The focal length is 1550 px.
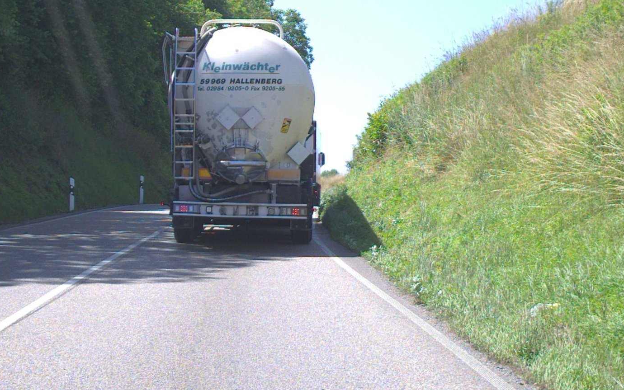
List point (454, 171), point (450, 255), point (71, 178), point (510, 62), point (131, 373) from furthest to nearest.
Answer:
1. point (71, 178)
2. point (510, 62)
3. point (454, 171)
4. point (450, 255)
5. point (131, 373)

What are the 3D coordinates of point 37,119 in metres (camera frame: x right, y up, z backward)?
(-8.27, 2.27, -46.55)

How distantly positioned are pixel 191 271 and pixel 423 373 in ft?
33.9

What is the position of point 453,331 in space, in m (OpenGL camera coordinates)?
(1.37, -1.32, -15.08)

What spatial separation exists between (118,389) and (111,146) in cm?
4838

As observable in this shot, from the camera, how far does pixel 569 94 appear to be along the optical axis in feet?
87.3

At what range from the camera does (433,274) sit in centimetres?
1925

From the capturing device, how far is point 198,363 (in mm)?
12372

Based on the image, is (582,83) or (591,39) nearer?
(582,83)

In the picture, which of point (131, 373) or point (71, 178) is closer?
point (131, 373)

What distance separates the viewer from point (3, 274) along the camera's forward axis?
20.7m

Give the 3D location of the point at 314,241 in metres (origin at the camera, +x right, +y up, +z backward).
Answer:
(0.04, -0.84, -28.02)

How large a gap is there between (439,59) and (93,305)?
22.2 meters

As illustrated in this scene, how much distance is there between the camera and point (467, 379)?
1182cm

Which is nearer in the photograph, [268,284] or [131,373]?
[131,373]

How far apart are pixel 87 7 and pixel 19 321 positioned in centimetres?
3433

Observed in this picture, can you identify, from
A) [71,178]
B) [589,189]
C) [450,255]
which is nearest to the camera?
[589,189]

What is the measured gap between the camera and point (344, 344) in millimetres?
13930

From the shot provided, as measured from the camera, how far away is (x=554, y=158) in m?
22.6

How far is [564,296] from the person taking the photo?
1515 centimetres

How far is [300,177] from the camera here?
85.7 ft

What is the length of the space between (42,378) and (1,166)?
29.4 meters

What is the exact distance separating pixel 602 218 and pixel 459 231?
18.6 ft
